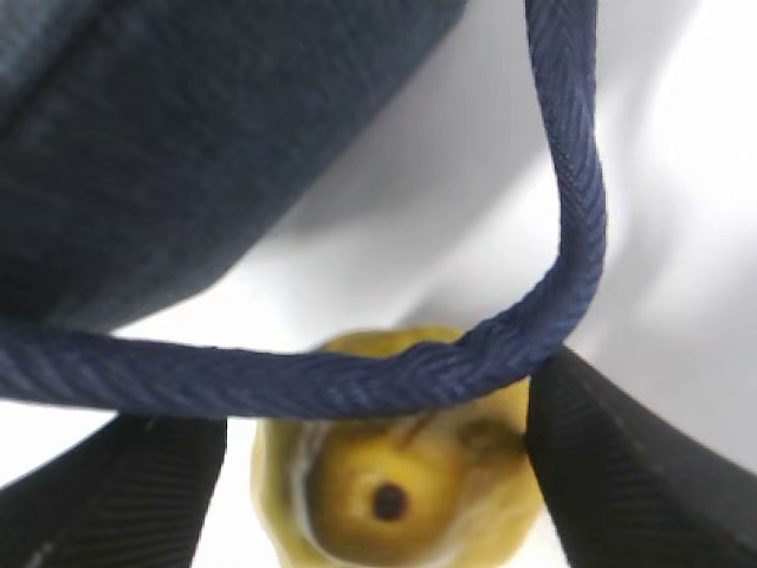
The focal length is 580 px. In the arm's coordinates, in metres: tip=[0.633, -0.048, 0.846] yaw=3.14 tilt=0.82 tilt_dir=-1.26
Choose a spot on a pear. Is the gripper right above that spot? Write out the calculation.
Pear: pixel (396, 475)
Spot straight below the gripper: (439, 410)
Offset right in the picture ≈ 0.007 m, ignoring height (the point only appears left of the landing spot because of the viewpoint)
Offset up in the picture ≈ -0.018 m
Picture right, in the arm's axes = (cos(yaw), sin(yaw)) = (cos(3.14), sin(3.14)) = (-1.000, 0.002)
Picture up, in the arm's axes = (-sin(yaw), cos(yaw)) = (-0.002, -1.000)
Move = offset right · picture right + offset up · picture up = 0.007 · (-1.000, 0.002) + (-0.018) · (-0.002, -1.000) = (-0.007, 0.018) m
Goal = tip + move = (0.633, -0.048) + (-0.007, 0.018) = (0.626, -0.030) m
Distance to move = √((-0.007)² + 0.018²) = 0.019 m
Lined up (within 0.02 m)? 0.019 < 0.02, so yes
